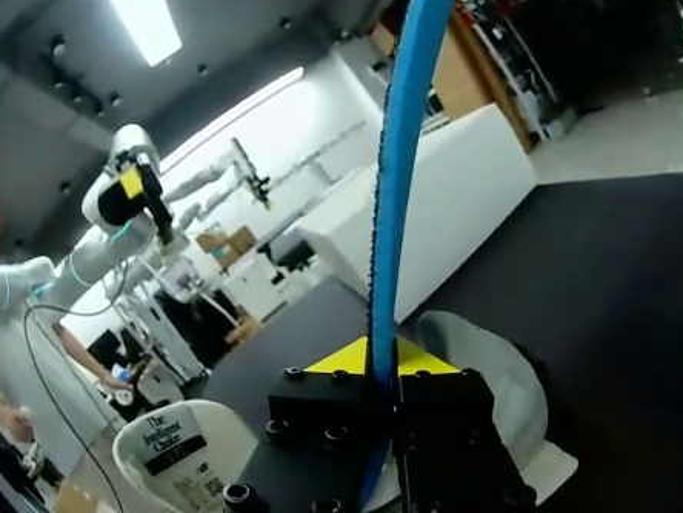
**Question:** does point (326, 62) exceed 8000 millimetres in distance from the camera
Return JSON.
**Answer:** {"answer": false}

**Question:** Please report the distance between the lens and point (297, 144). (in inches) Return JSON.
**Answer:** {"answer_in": 176.7}

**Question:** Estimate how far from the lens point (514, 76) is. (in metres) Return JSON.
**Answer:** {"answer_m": 2.522}

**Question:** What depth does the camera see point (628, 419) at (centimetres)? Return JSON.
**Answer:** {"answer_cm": 11.3}

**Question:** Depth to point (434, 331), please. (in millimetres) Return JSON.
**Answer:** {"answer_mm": 137}

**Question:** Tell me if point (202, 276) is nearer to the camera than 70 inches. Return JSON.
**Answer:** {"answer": false}

